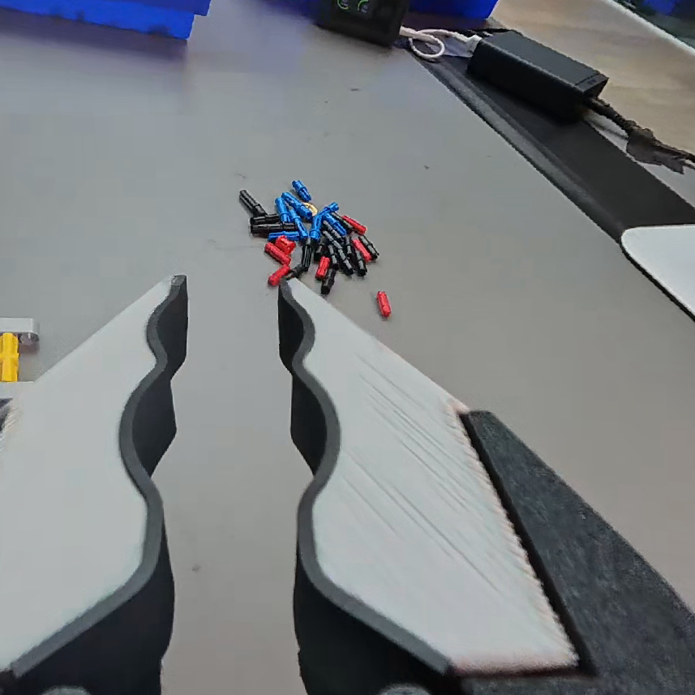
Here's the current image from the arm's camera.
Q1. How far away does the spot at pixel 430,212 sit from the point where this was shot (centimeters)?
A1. 40.9 centimeters

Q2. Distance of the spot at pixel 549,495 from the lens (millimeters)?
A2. 87 millimeters

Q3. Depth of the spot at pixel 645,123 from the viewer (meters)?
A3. 2.867 meters

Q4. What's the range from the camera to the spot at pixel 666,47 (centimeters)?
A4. 393.2 centimeters

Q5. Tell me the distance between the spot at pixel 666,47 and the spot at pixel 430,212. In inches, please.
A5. 164.6 inches

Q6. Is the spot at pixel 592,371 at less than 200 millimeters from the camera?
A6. no

